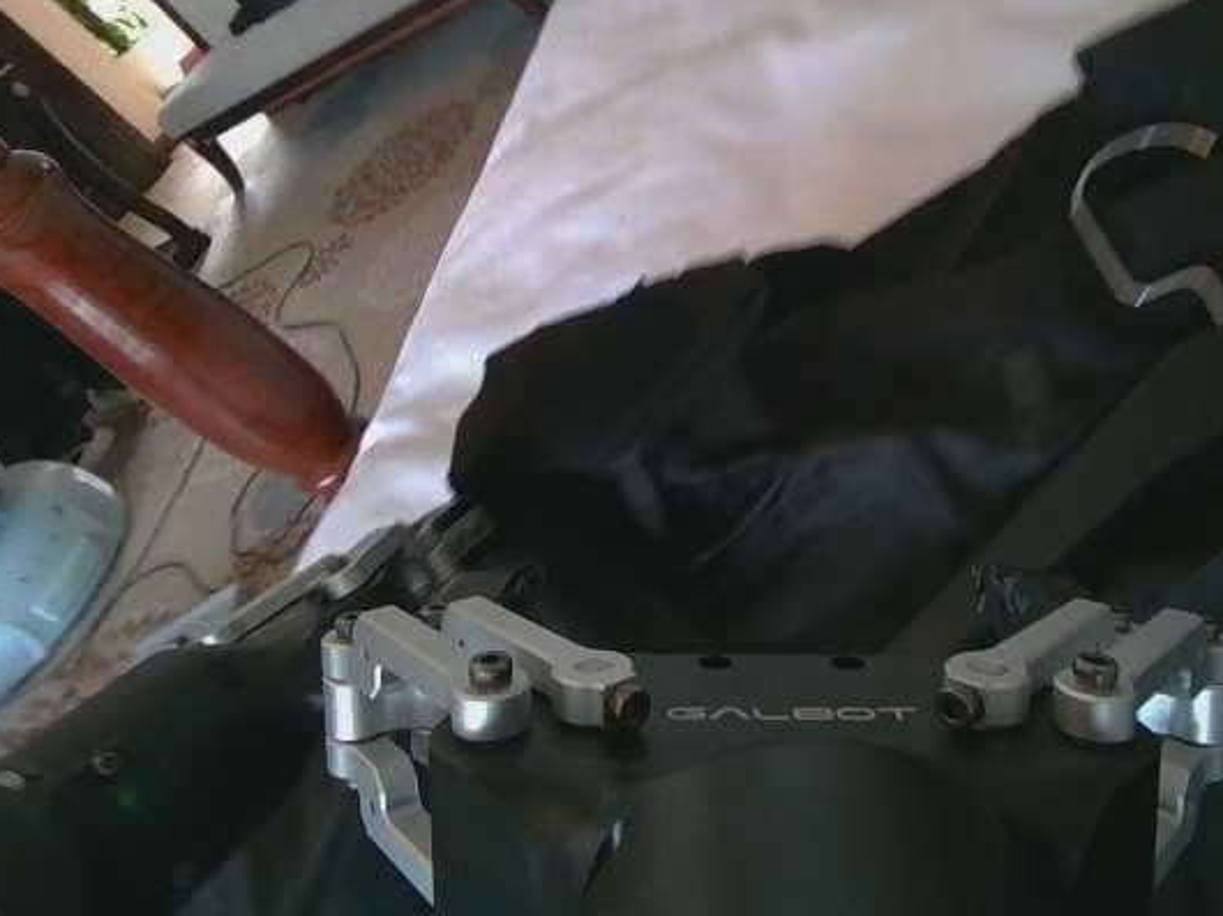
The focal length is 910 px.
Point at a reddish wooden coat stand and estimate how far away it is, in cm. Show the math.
Pixel: (151, 321)
Endpoints: (115, 373), (189, 278)
Size in pixels = √((189 − 115)² + (373 − 278)²) = 120 px
Physical size ≈ 8.7 cm
Distance = focal length × physical size ÷ size in pixels = 910 × 8.7 ÷ 120 = 66.0 cm
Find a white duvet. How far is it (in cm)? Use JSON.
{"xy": [815, 5], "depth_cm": 61.4}
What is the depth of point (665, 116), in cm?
61.7
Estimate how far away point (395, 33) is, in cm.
295.2
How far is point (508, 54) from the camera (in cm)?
290.8
